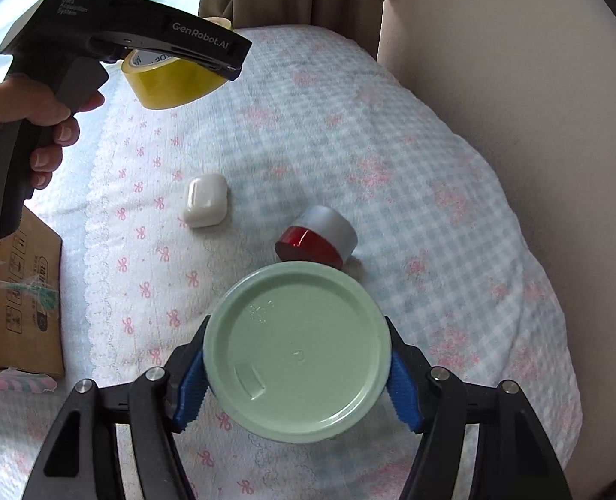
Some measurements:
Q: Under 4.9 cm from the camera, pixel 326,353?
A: No
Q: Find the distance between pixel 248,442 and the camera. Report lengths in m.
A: Around 0.155 m
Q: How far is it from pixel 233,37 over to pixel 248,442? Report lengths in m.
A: Around 0.267 m
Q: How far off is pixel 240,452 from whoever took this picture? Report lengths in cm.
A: Around 15.1 cm
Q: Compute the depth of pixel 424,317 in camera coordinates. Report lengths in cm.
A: Around 20.6 cm
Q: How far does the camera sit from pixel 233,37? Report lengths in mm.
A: Around 104 mm
